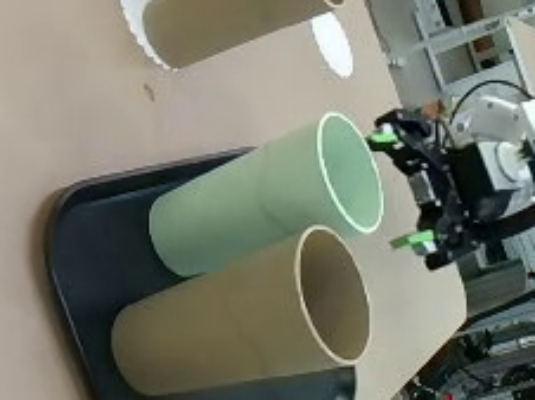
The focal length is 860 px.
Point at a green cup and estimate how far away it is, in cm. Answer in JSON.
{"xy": [311, 176], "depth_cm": 55.6}
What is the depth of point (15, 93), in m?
0.534
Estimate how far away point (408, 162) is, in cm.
78.7
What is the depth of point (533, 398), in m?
2.701
